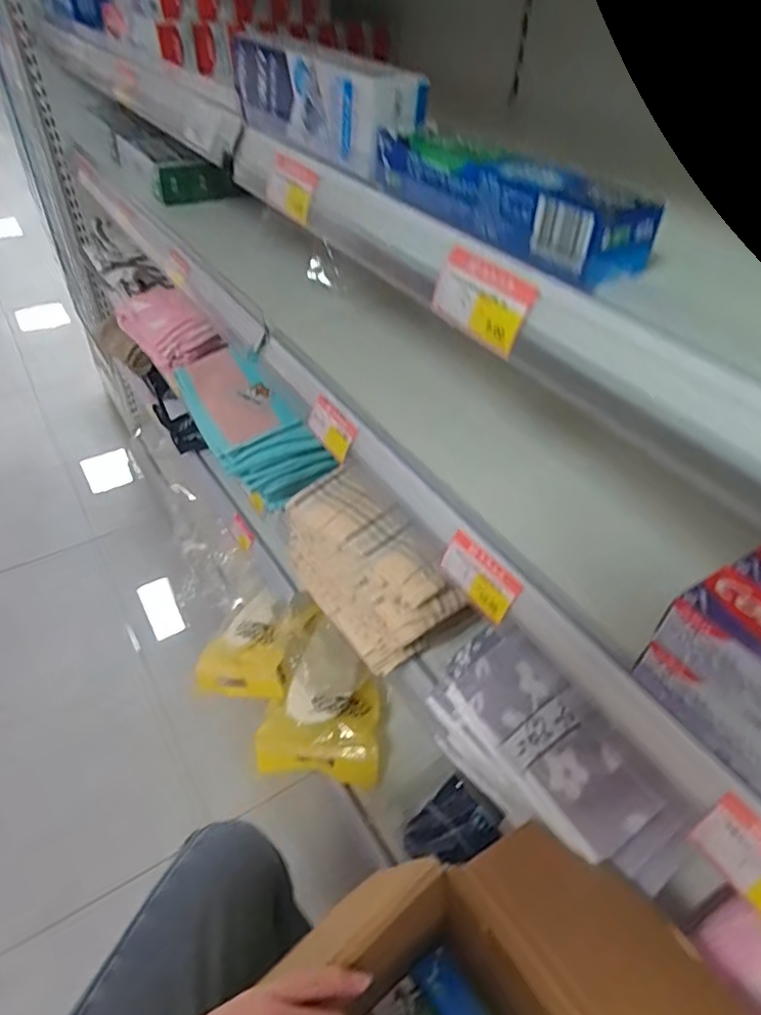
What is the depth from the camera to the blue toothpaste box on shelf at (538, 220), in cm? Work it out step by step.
Edges: (376, 155), (650, 258)
True size across the line of sight ≈ 16.4 cm
Apparent size = √((650 - 376)² + (258 - 155)²) = 293 px
Focal length ≈ 610 px
Distance from the camera = focal length × true size / apparent size = 610 × 16.4 / 293 = 34.1 cm
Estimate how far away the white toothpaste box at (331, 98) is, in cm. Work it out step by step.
Edges: (231, 56), (425, 118)
True size across the line of sight ≈ 15.2 cm
Apparent size = √((425 - 231)² + (118 - 56)²) = 204 px
Distance from the camera = focal length × true size / apparent size = 610 × 15.2 / 204 = 45.5 cm
